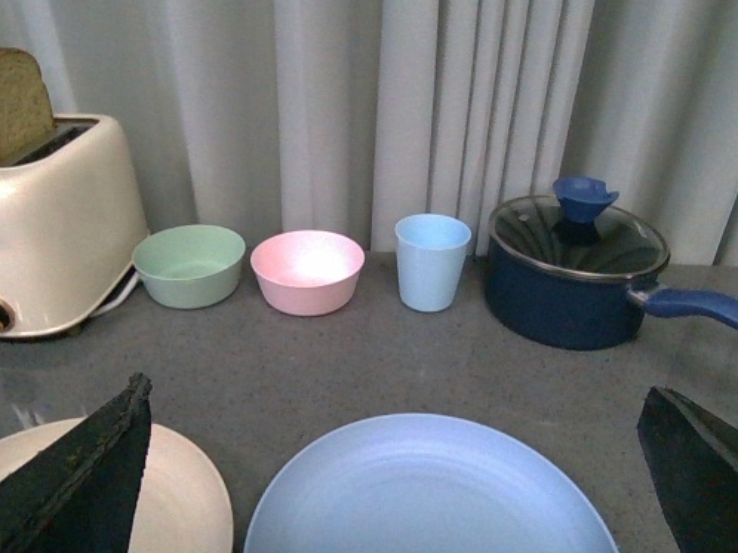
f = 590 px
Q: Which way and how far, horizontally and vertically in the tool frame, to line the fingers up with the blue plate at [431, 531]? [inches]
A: The alignment correction needed for the blue plate at [431, 531] in the gripper's own frame is 1.9 inches to the right and 10.4 inches down.
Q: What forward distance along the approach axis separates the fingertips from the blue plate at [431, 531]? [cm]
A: 16.7 centimeters more.
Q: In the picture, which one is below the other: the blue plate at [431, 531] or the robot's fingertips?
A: The blue plate at [431, 531] appears below the robot's fingertips in the picture.
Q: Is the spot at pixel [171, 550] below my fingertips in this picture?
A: Yes.
